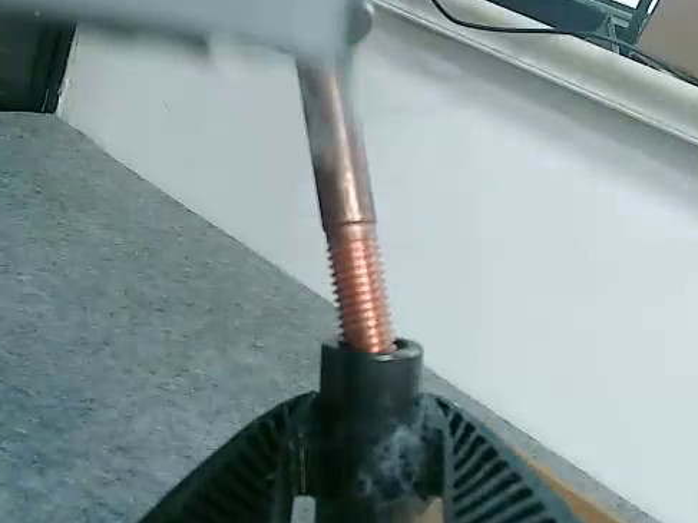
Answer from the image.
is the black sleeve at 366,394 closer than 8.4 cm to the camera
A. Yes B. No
B
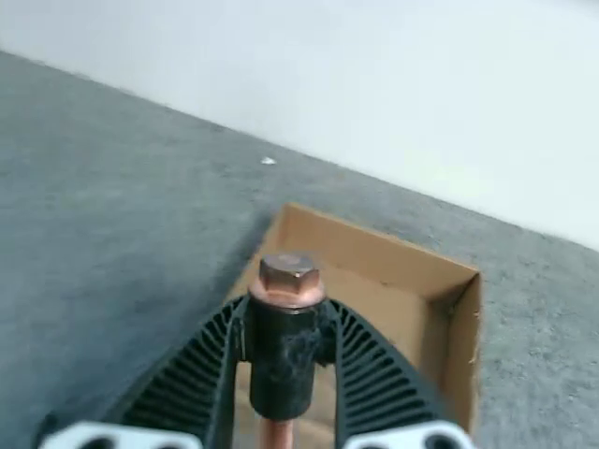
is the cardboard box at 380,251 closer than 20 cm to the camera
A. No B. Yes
A
